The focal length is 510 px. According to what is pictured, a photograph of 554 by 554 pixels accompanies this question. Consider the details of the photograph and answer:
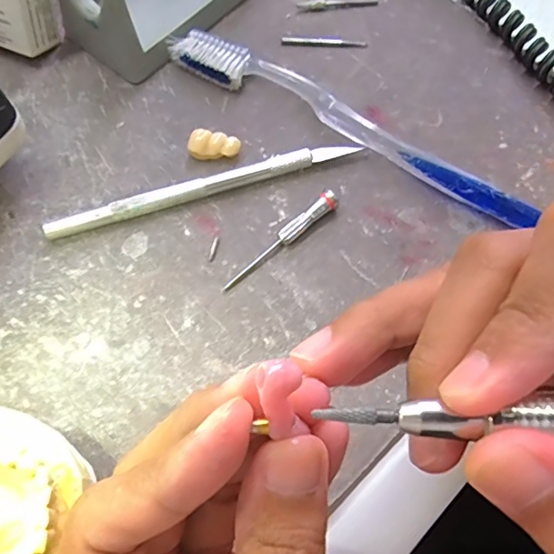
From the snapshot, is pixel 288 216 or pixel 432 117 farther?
pixel 432 117

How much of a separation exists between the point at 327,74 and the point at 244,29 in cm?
5.1

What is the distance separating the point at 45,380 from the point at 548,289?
0.555 feet

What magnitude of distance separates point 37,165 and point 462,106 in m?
0.199

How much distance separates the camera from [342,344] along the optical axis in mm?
121

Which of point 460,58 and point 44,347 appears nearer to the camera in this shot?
point 44,347

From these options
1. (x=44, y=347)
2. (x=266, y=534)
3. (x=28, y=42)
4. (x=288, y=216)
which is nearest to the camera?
(x=266, y=534)

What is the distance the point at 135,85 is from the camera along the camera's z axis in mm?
247

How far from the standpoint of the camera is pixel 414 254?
212 mm

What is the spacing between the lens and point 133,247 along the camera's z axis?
0.694 feet

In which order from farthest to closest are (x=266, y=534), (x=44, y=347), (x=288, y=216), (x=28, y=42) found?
(x=28, y=42), (x=288, y=216), (x=44, y=347), (x=266, y=534)

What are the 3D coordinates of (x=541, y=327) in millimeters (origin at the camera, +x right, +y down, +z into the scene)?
(51, 10, 98)

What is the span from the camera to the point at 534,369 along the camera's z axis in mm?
97

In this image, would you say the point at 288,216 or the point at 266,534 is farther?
the point at 288,216

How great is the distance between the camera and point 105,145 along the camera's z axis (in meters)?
0.233

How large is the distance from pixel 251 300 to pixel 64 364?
7.5 cm

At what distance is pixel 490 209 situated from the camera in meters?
0.216

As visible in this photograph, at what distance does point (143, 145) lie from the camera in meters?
0.232

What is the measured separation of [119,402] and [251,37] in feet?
0.616

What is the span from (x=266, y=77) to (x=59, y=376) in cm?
16.1

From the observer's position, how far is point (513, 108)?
0.800 ft

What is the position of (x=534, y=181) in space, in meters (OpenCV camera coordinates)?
(0.115, -0.042, 0.227)

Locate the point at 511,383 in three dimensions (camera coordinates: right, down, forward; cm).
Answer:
(4.5, 2.0, 9.8)
